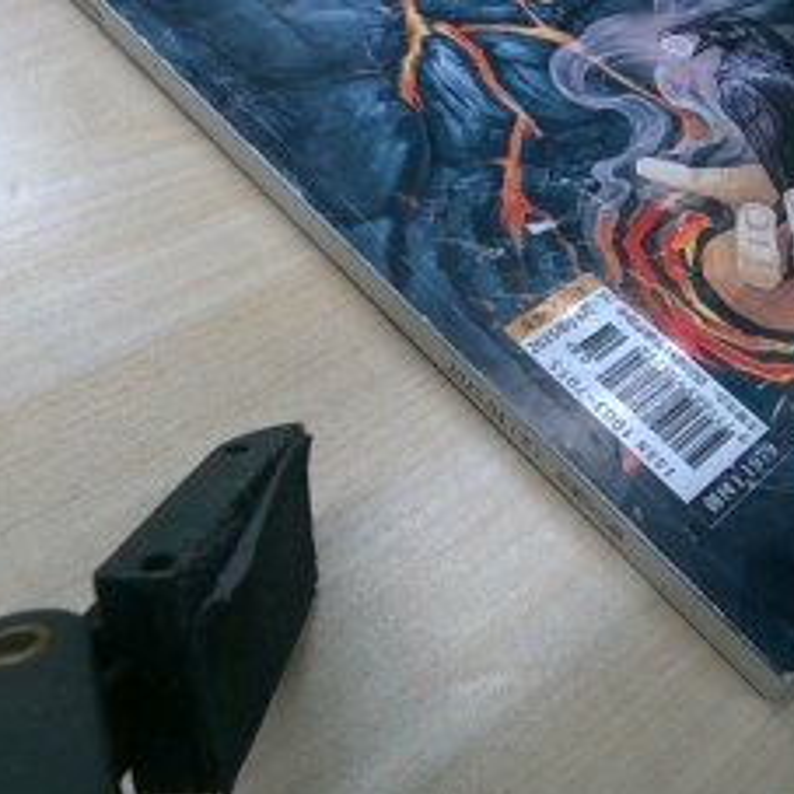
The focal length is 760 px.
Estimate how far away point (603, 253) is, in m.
0.13
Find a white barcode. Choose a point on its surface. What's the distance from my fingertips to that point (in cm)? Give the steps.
Where the fingertips would meet: at (565, 470), depth ≈ 11.4 cm
White barcode: at (652, 410), depth ≈ 11.6 cm
Forward = object depth − fingertip depth = 11.6 − 11.4 = 0.2 cm
Right of the fingertips ≈ 1.3 cm
Down from the fingertips ≈ -0.9 cm
Straight-line distance = √(forward² + right² + down²) = √(0.2² + 1.3² + (-0.9)²) = 1.6 cm
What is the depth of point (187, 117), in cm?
15.0
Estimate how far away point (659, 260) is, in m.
0.13
